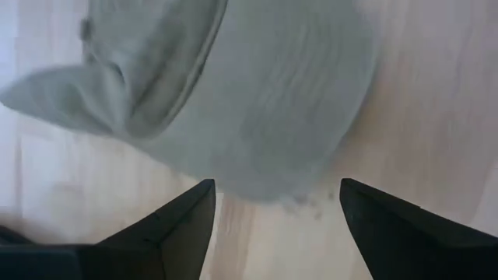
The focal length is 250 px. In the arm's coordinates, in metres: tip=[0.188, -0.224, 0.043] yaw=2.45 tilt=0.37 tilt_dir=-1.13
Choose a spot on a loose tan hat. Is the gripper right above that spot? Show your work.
Loose tan hat: at (233, 93)
Going straight down, the gripper lands at: (295, 158)
Offset right in the image ≈ -0.041 m
Offset up in the image ≈ 0.040 m
Image right, in the arm's axes = (cos(yaw), sin(yaw)) = (cos(2.45), sin(2.45)) = (-0.770, 0.638)
Image up, in the arm's axes = (-sin(yaw), cos(yaw)) = (-0.638, -0.770)
Move = offset right · image right + offset up · image up = -0.041 · (-0.770, 0.638) + 0.040 · (-0.638, -0.770) = (0.006, -0.057) m
New position = tip + move = (0.188, -0.224) + (0.006, -0.057) = (0.194, -0.281) m
Length of the move = √(0.006² + (-0.057)²) = 0.057 m
Lined up (within 0.02 m)? 0.057 ≥ 0.02, so no
